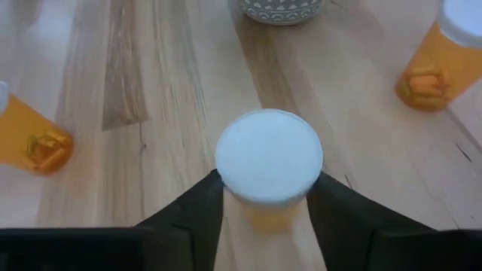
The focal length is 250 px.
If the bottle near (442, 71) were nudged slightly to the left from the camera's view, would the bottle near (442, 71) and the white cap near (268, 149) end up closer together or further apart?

closer together

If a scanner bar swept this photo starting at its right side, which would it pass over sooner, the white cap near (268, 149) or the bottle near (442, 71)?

the bottle

